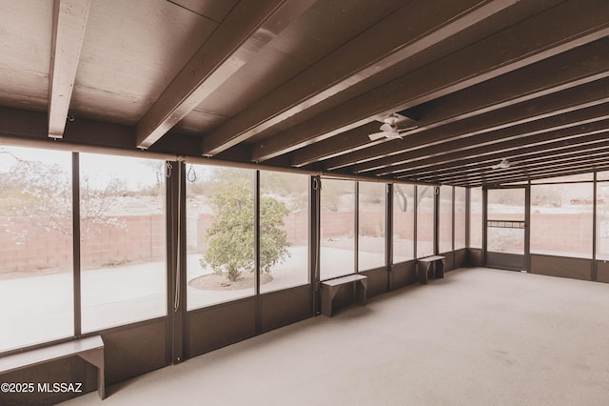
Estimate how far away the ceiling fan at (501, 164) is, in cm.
496.1
